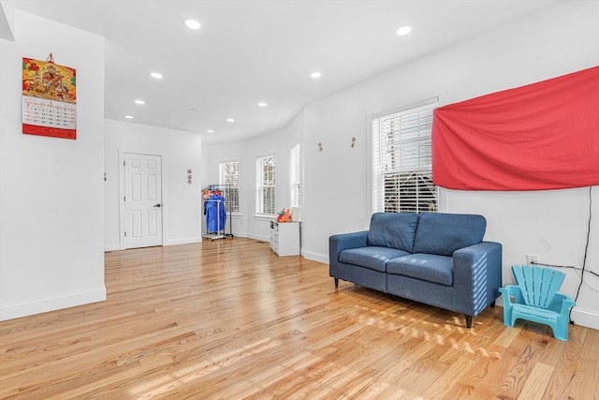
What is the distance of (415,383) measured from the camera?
1.65 metres

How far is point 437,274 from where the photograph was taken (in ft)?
8.06

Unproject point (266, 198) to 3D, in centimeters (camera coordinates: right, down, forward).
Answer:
(-86, -5, 752)

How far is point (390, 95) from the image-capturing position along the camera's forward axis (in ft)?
12.2

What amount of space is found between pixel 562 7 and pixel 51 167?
187 inches

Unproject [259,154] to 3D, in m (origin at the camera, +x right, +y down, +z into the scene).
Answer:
(-1.02, -1.18, 7.50)

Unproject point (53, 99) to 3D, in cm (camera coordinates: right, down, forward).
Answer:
(-234, -95, 278)

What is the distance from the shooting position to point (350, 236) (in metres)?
3.45

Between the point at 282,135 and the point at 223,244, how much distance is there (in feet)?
9.50

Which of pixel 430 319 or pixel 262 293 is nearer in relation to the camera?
pixel 430 319

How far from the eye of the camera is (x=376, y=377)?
1704 mm

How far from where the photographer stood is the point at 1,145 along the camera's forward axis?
8.36 ft

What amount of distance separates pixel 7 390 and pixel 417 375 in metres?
2.32

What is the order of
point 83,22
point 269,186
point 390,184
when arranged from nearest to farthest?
1. point 83,22
2. point 390,184
3. point 269,186

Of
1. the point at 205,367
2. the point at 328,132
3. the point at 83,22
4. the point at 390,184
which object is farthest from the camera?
the point at 328,132

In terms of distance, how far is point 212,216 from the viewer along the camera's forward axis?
768cm

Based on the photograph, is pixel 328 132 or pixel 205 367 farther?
pixel 328 132

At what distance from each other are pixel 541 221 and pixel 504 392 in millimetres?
1656

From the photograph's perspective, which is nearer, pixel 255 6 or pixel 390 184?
pixel 255 6

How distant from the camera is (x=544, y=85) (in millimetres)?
2475

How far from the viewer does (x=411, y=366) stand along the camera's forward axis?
182 centimetres

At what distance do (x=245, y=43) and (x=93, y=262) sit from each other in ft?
9.07

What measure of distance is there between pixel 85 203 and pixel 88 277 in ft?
2.45
